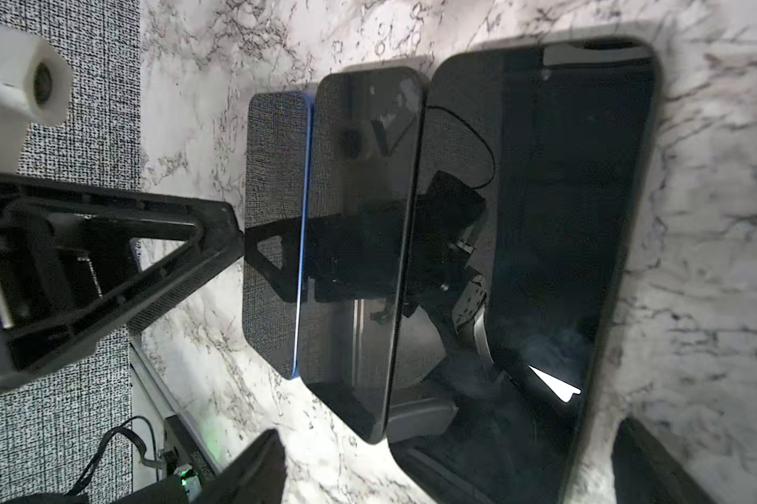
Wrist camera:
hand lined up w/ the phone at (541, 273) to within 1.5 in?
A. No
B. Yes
A
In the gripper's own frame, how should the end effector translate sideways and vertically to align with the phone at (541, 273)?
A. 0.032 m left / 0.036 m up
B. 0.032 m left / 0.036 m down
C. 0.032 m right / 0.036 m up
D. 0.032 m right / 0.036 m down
C
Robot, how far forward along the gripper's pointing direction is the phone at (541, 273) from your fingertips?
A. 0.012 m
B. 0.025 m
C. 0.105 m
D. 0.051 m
B
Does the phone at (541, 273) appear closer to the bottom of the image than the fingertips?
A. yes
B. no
B
